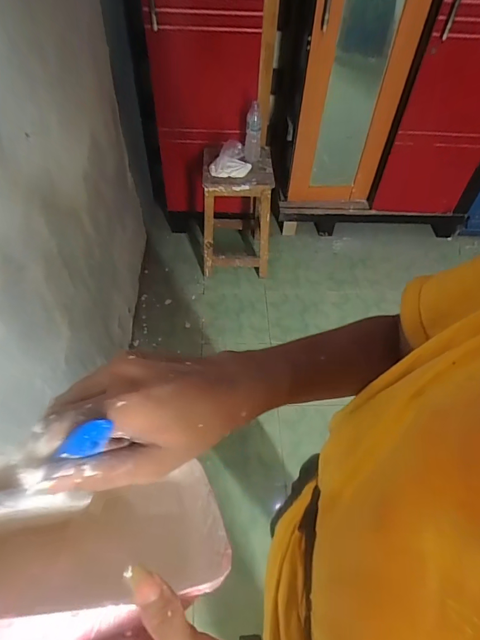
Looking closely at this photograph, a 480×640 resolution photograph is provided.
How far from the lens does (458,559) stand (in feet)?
0.585

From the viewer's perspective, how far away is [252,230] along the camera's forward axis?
2.206 meters

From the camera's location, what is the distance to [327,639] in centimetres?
29.3

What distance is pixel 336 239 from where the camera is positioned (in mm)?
2176

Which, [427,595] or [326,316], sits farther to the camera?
[326,316]

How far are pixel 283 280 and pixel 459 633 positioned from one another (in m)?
1.844

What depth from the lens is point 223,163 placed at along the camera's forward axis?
1.623 meters

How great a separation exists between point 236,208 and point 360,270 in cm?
69.6

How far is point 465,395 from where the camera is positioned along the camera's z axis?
0.718 feet

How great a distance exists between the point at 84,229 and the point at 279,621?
3.540 ft

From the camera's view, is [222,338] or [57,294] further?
[222,338]

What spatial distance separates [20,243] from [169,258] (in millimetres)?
1253

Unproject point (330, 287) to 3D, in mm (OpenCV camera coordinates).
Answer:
(466, -166, 2028)

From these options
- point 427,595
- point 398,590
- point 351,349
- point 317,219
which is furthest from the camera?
point 317,219

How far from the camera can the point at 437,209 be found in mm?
2215

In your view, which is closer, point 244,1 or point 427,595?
point 427,595

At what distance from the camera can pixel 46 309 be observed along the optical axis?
0.914 m

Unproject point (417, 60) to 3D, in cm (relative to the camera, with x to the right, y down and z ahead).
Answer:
(95.2, -139.3, 210.6)

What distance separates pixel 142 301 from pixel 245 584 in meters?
1.199

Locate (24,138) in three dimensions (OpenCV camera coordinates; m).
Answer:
(-0.444, -0.373, 0.807)

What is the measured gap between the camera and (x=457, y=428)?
0.212 m

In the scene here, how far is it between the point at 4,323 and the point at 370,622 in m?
0.734

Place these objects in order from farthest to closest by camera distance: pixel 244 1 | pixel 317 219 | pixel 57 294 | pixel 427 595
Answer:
pixel 317 219
pixel 244 1
pixel 57 294
pixel 427 595
